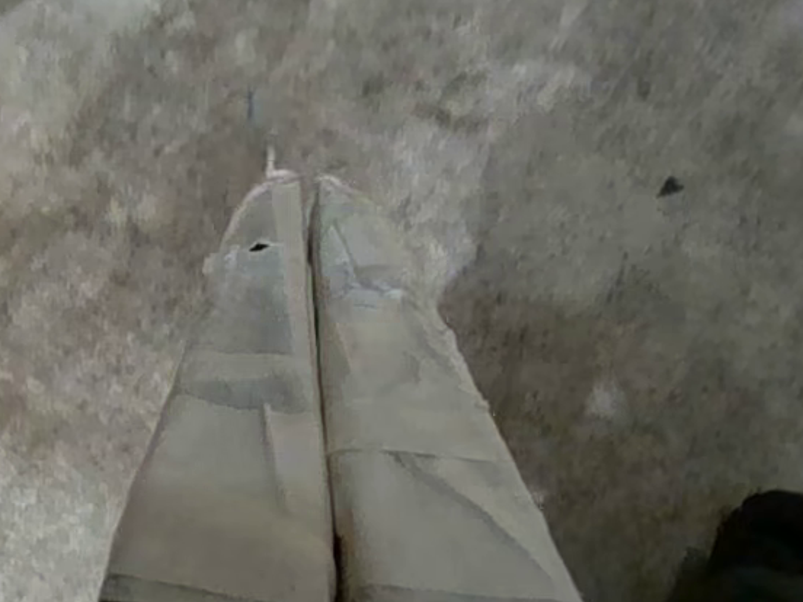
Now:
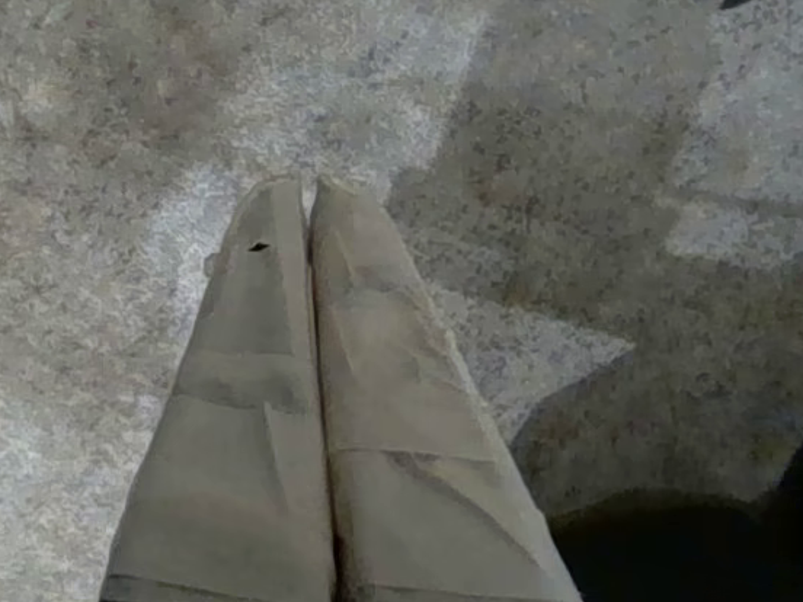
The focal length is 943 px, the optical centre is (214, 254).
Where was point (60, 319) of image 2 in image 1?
[131, 399]
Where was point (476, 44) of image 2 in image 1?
[484, 202]
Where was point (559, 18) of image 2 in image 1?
[544, 189]
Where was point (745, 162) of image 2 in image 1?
[682, 314]
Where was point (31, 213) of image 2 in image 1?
[124, 302]
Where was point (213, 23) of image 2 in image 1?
[291, 166]
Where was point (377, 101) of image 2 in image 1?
[409, 238]
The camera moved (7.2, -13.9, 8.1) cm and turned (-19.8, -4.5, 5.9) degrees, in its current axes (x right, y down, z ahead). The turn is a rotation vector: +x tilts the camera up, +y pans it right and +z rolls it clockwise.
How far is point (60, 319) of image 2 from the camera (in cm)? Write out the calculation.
Same point in image 1: (131, 399)
Lens distortion: small
Without the rotation = (131, 399) rotated by (19.8, 4.5, -5.9) degrees = (204, 74)
Parallax in y = 74 - 319 = -245 px
Pixels from centre = 74 - 254 = -180 px
Depth = (focal length * move down - pixels from centre * move ahead) / parallax = (943 * (-13.9) - (-180) * 8.1) / (-245) = (-13107.7 - (-1458)) / (-245) = -11649.7 / (-245) = 47.5 cm
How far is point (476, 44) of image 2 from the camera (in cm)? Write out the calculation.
Same point in image 1: (484, 202)
Lens distortion: small
Without the rotation = (484, 202) rotated by (19.8, 4.5, -5.9) degrees = (570, -188)
Parallax in y = -188 - 44 = -232 px
Pixels from centre = -188 - 254 = -442 px
Depth = (focal length * move down - pixels from centre * move ahead) / parallax = (943 * (-13.9) - (-442) * 8.1) / (-232) = (-13107.7 - (-3580.2)) / (-232) = -9527.5 / (-232) = 41.1 cm
